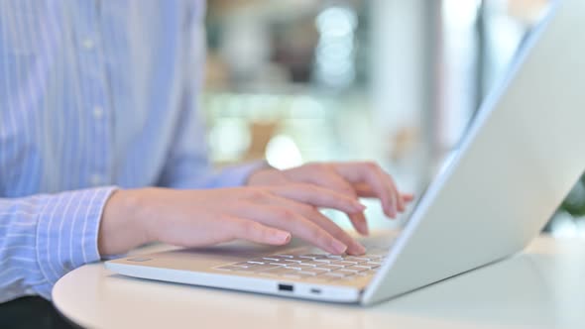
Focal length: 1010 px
1. What distance separates the laptop keyboard at [312, 265] from the spot at [157, 196]? Round it.
Approximately 0.18 metres.
2. Going by depth from the camera, is the spot at [58, 16] the nearer one relative to the spot at [27, 247]? Yes or no?
No.
3. Give me the depth of the laptop keyboard. Round it.
Close to 0.82 metres.
